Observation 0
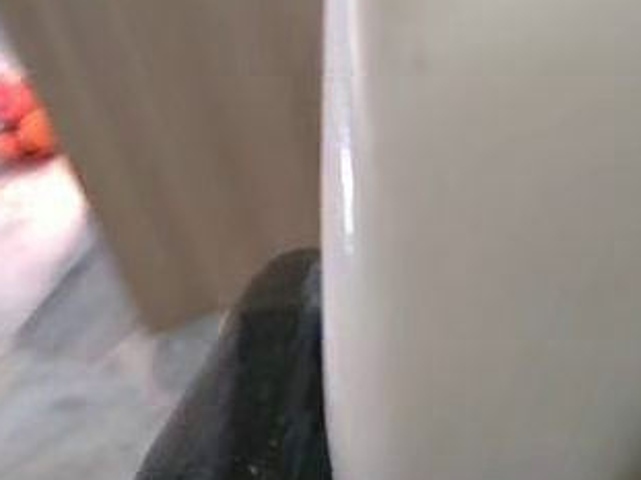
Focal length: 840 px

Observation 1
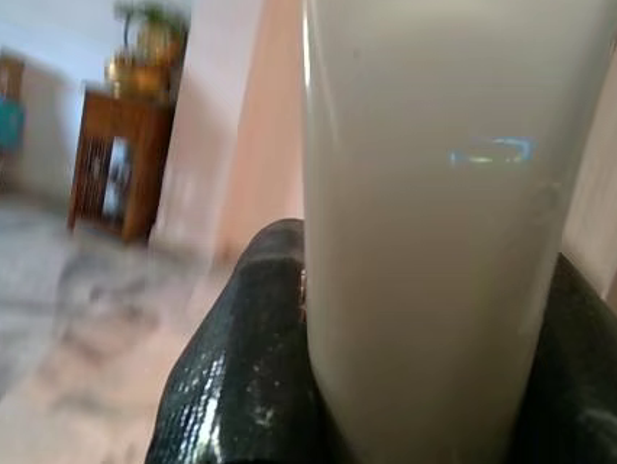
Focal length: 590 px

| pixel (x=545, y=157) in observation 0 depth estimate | 68 mm |
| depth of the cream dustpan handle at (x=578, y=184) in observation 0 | 68 mm |
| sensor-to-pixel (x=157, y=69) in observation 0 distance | 938 mm |
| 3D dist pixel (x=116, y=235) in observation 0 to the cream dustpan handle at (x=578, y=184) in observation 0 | 990 mm |
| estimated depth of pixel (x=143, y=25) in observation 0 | 916 mm |
